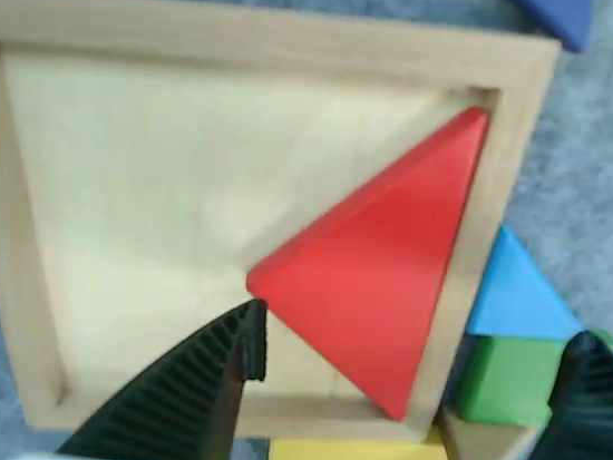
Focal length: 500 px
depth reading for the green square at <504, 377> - 0.145 m
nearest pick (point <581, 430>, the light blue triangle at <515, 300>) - point <581, 430>
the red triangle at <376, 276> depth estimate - 0.124 m
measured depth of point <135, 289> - 0.132 m
